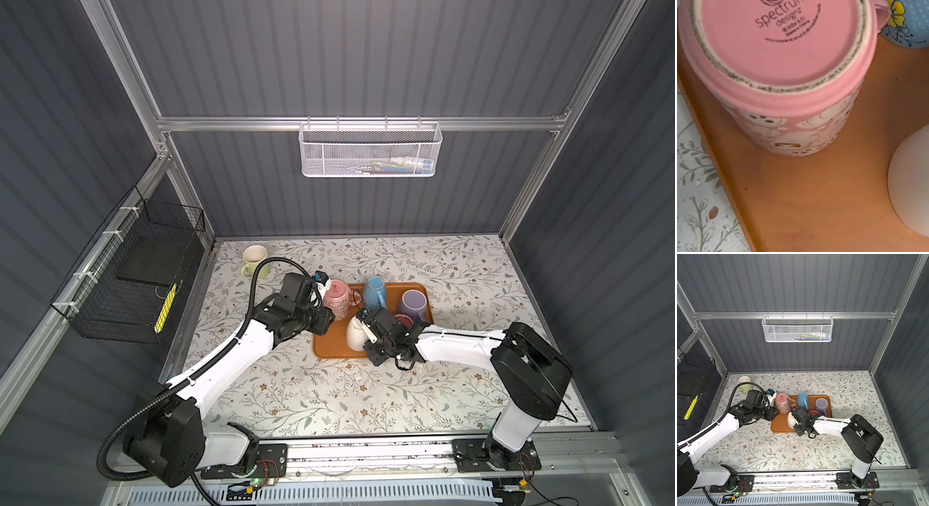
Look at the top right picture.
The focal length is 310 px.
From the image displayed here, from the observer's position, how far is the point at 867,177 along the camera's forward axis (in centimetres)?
23.9

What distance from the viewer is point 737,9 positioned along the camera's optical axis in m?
0.144

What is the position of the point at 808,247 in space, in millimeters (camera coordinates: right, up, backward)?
(7, -81, -230)

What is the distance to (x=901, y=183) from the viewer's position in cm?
21.3

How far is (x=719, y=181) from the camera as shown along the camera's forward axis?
246 mm

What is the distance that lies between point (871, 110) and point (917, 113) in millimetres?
39

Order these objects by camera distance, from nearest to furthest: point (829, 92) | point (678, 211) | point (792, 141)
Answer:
point (829, 92) → point (792, 141) → point (678, 211)

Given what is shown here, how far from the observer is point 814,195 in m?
0.238

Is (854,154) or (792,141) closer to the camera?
(792,141)

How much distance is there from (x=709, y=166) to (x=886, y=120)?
0.137 meters

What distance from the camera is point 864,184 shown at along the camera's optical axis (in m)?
0.238

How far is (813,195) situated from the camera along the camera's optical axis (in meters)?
0.238

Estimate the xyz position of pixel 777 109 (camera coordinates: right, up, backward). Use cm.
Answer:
(-0.9, 0.6, -13.4)

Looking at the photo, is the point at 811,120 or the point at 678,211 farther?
the point at 678,211

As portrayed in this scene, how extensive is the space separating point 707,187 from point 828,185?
8.6 centimetres

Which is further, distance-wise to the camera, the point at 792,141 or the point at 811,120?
the point at 792,141

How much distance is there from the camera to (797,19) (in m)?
0.144

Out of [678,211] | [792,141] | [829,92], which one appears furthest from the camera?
[678,211]

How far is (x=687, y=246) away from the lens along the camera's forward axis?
0.237m

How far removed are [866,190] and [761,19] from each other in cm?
14.6

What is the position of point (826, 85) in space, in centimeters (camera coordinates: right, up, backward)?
(1.1, 1.6, -13.4)

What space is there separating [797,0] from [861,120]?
124 millimetres

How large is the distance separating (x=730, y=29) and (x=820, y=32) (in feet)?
0.122
